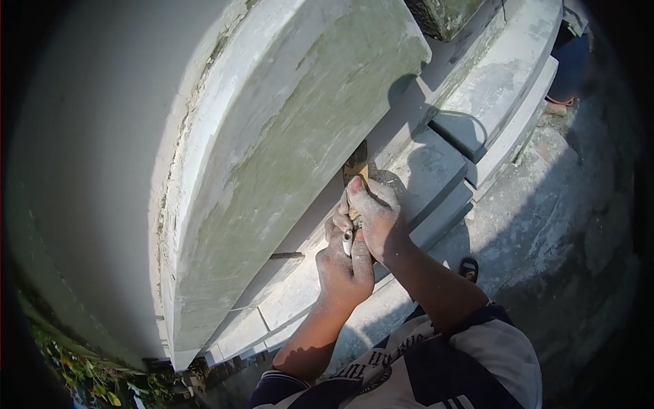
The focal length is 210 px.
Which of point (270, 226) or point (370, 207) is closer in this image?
point (270, 226)

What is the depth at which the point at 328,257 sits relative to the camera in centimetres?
24.3

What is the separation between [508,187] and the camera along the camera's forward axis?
2.886 ft

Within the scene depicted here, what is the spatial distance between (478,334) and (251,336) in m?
0.615

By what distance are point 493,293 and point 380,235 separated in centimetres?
123.8

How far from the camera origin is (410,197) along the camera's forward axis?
292 mm

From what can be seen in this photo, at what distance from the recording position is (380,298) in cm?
134.5

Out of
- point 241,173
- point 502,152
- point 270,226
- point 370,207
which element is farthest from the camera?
point 502,152

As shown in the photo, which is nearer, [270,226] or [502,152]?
[270,226]

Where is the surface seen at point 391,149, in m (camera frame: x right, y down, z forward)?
(0.091, -0.080, 0.282)

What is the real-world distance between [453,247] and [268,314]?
3.582 feet

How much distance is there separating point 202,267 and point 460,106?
1.206 feet

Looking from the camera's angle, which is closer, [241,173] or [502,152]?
[241,173]

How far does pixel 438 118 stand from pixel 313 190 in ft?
0.843

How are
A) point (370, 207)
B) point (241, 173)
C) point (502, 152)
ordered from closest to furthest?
point (241, 173) → point (370, 207) → point (502, 152)

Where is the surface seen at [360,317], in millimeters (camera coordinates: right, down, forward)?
(257, 850, 1428)

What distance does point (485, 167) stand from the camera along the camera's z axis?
42.2cm

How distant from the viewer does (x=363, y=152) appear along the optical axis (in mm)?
238

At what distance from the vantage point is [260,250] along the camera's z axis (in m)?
0.148

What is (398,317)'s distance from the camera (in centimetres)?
125.5

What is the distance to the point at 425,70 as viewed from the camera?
19.2 centimetres

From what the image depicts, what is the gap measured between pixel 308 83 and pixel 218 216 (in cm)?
7.9

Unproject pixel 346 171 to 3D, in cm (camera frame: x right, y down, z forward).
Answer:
(2.2, -3.8, 23.5)
